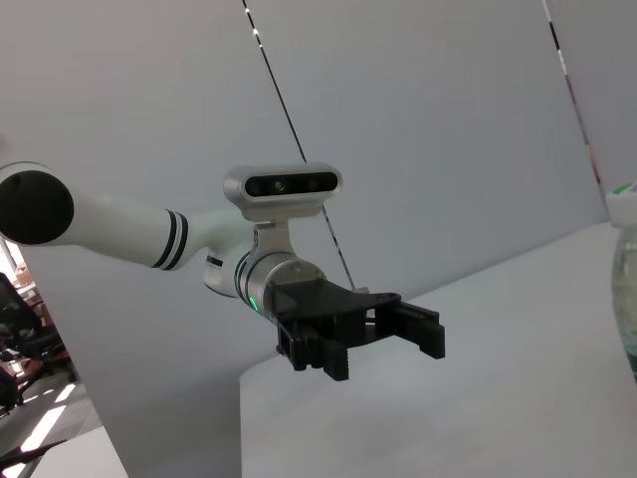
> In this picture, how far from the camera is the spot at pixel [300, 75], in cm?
84.0 cm
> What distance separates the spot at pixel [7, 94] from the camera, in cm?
77.9 cm
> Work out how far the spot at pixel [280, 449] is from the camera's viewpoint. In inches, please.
24.0 in
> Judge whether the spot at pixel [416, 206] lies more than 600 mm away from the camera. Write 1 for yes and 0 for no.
1
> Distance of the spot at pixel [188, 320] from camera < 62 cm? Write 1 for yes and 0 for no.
0
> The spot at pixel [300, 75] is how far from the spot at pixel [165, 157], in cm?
21.8 cm
